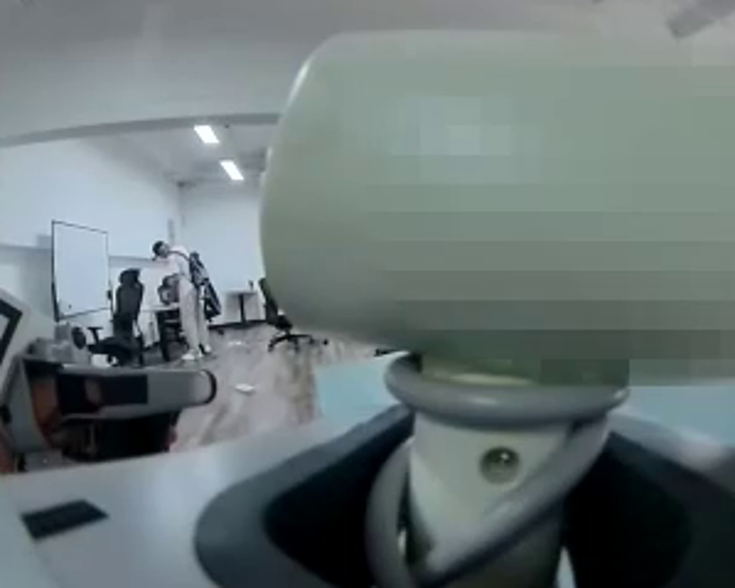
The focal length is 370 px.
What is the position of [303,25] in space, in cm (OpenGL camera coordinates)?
(-60.1, 195.5, -243.4)

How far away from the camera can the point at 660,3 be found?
2.532 m

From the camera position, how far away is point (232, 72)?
2.409 m

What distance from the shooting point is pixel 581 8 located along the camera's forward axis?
2788 mm

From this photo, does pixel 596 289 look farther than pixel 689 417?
No

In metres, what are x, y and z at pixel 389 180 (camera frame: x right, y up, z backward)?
(0.003, 0.018, -0.059)

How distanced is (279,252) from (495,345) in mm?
46

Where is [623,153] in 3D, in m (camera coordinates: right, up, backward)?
(0.037, 0.020, -0.043)

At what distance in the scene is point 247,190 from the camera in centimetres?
647.1

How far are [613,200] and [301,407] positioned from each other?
11.124ft

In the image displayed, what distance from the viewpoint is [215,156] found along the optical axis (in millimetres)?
6062

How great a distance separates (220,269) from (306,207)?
6.916 metres

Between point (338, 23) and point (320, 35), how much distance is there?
0.584ft

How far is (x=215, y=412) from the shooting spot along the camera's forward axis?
129.31 inches

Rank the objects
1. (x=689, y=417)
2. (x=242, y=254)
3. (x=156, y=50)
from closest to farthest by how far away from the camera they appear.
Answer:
(x=689, y=417) → (x=156, y=50) → (x=242, y=254)

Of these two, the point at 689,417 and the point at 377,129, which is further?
the point at 689,417

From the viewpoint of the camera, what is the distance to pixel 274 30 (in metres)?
2.412

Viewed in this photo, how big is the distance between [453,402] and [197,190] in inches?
282.30

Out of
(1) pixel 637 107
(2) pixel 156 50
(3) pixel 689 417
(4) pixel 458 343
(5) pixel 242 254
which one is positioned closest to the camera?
(1) pixel 637 107

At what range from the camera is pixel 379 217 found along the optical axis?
61mm

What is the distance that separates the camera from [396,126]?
0.190ft

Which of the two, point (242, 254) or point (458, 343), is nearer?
point (458, 343)

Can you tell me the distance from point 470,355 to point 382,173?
0.035 m
